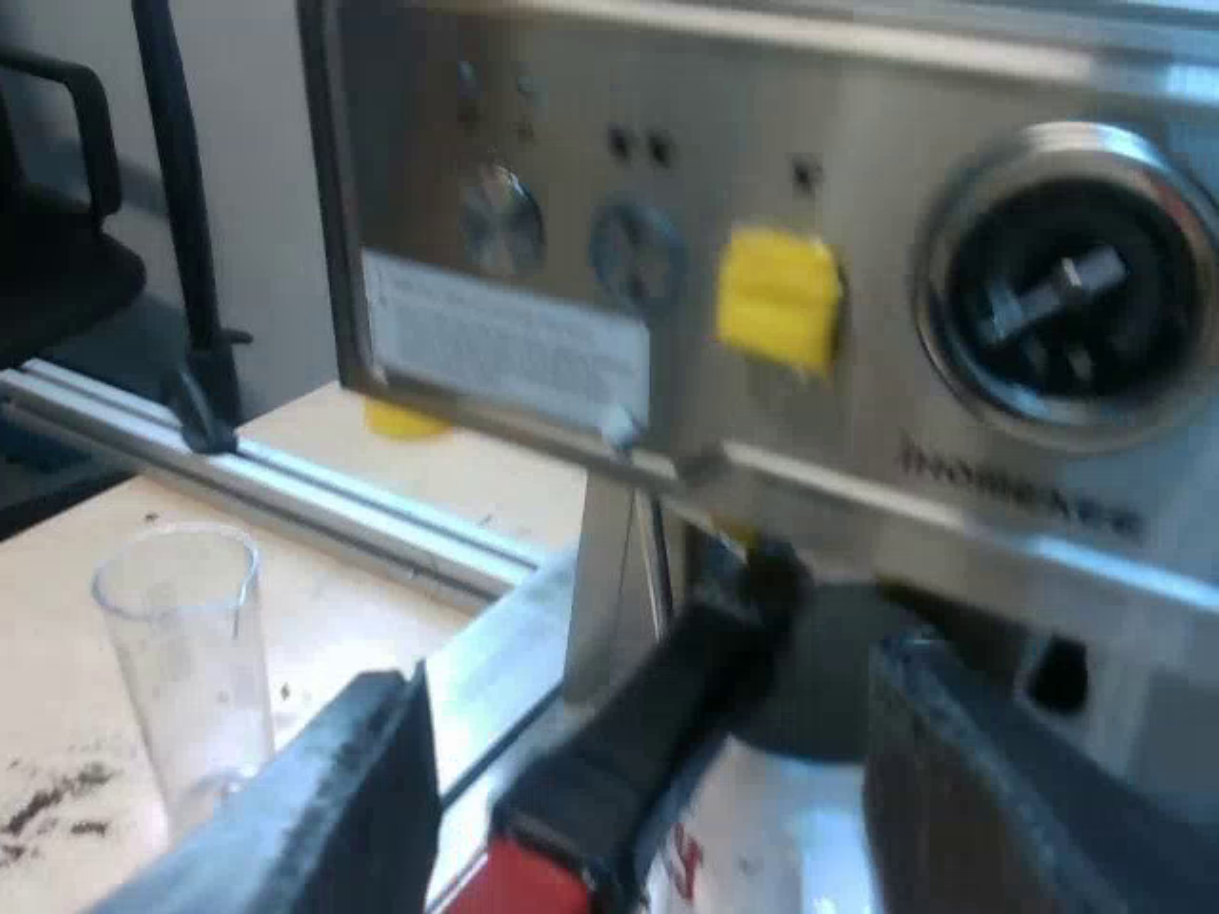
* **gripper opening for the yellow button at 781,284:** 21mm
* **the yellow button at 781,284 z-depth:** 192mm
